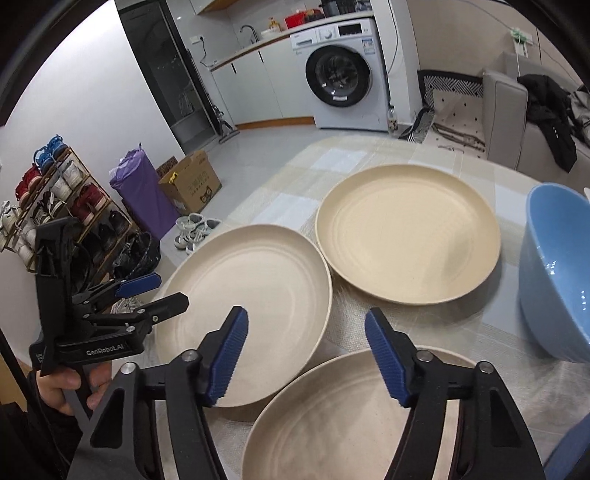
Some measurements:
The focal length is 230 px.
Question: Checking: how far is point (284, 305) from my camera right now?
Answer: approx. 21.7 cm

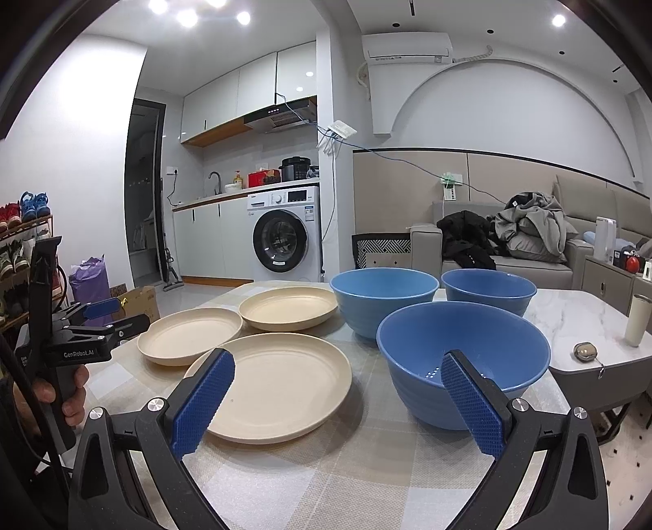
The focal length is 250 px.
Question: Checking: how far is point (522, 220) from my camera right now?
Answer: approx. 148.1 cm

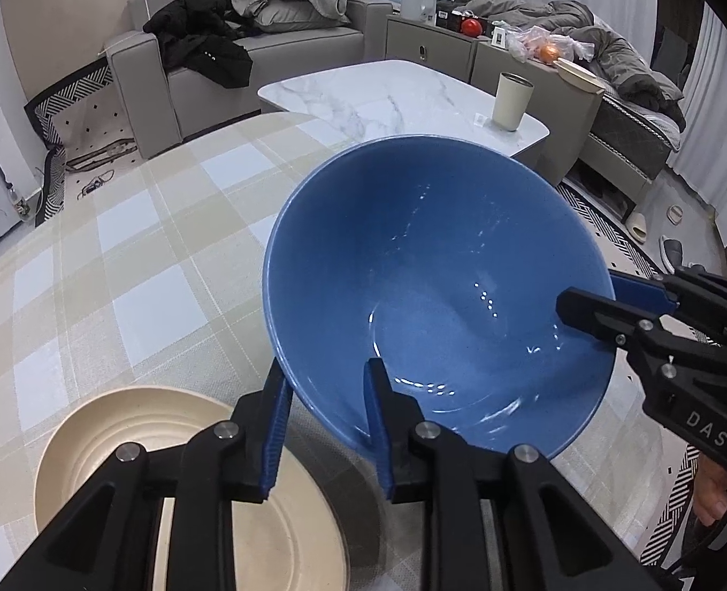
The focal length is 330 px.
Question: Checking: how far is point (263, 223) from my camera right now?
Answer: approx. 35.8 cm

